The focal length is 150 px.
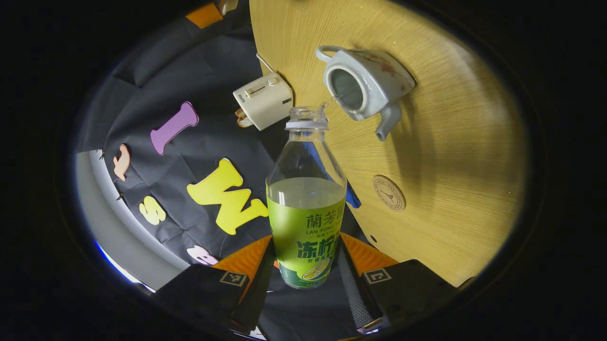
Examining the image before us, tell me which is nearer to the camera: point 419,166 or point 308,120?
point 308,120

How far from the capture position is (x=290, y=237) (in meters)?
0.095

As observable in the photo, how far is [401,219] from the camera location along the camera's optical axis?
280 mm

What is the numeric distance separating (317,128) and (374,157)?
0.201 m

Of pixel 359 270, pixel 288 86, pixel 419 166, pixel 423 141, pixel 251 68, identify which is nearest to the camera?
pixel 359 270

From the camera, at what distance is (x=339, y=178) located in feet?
0.322

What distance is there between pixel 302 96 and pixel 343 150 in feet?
0.655

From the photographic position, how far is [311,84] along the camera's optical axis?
26.9 cm

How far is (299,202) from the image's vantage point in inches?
3.47

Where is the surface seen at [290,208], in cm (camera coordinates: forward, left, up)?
(9.0, 0.7, -2.3)

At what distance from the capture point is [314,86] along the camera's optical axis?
0.270 m

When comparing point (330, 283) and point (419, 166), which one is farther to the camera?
point (330, 283)

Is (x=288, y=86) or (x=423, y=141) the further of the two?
(x=288, y=86)

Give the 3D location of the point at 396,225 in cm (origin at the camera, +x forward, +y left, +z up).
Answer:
(32.2, -24.6, -15.2)

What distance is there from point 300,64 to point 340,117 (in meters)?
0.160

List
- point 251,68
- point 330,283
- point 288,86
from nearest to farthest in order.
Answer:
point 288,86 < point 251,68 < point 330,283

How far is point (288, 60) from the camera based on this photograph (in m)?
0.262

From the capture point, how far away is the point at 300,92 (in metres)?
0.347

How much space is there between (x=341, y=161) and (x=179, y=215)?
893 millimetres

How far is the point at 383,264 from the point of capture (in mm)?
73

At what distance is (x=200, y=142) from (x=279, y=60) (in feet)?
1.688

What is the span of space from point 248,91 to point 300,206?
0.399 m

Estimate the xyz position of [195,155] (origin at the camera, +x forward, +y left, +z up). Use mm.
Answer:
(568, 495, 97)
